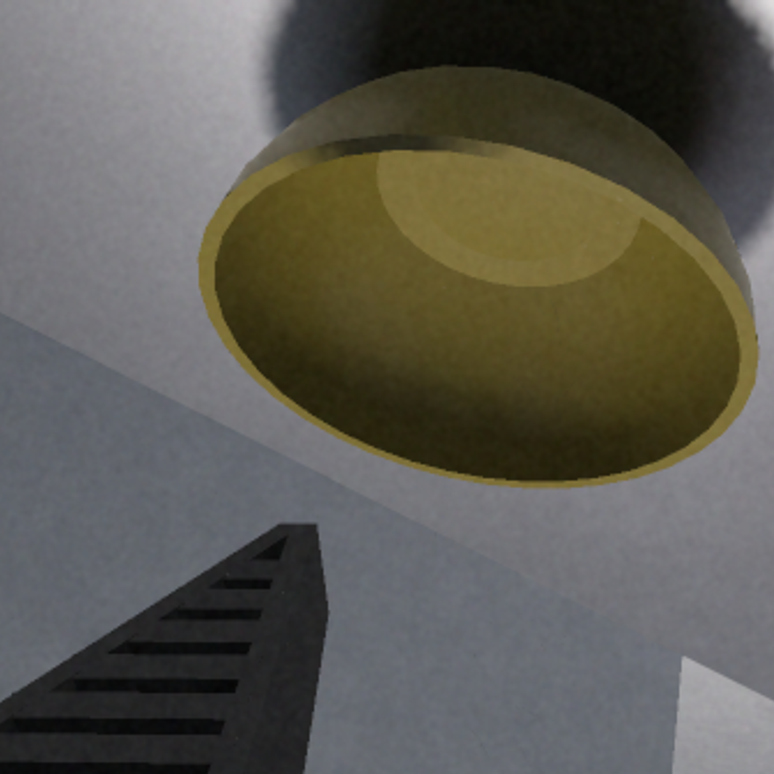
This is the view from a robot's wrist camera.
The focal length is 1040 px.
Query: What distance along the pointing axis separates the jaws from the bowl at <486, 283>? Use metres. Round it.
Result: 0.10
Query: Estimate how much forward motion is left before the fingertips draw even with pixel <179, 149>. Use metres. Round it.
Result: 0.11
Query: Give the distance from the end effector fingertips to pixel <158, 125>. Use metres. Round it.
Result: 0.14
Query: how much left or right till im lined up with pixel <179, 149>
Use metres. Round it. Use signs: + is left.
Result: 0.08
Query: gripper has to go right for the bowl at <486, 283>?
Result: No
